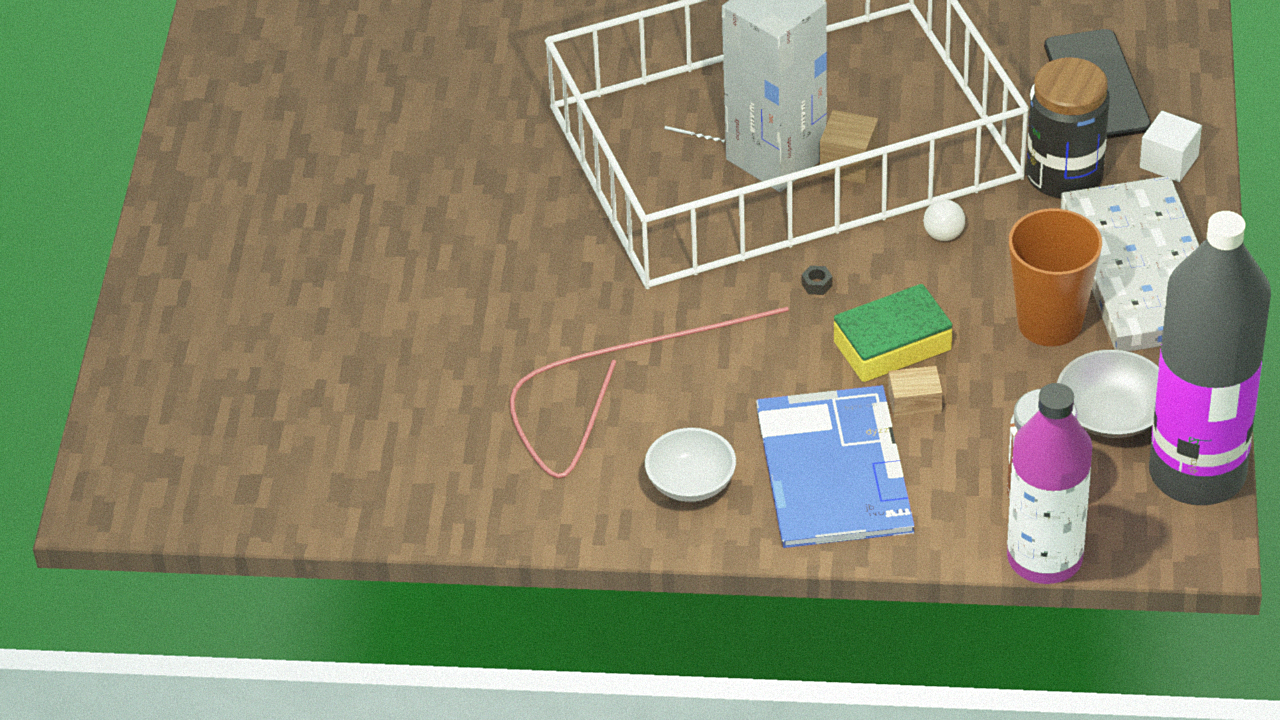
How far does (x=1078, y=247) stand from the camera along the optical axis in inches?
126.86

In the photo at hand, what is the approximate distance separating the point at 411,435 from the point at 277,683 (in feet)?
1.38

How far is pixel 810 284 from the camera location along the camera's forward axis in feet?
10.79

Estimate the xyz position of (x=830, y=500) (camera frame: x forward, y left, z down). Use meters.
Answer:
(3.107, -0.171, 0.126)

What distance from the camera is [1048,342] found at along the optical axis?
3.23m

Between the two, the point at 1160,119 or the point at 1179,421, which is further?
the point at 1160,119

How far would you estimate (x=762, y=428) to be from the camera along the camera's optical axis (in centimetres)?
317.1

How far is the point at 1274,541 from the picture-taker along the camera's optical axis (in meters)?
3.91

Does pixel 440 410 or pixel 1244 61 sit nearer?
pixel 440 410

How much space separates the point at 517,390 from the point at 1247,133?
4.851ft

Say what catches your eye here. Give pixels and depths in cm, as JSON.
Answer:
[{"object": "book", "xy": [834, 467], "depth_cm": 313.4}, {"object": "box", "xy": [774, 85], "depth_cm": 329.6}]

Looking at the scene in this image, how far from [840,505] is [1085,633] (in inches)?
31.97

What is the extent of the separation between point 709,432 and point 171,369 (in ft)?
1.71

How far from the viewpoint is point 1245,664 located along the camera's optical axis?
3793 millimetres

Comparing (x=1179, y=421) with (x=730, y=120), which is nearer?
(x=1179, y=421)

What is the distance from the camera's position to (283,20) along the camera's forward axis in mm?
3600

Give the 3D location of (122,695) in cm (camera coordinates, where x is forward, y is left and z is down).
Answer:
(286.1, 42.8, 27.8)

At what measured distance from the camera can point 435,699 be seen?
283.0 centimetres
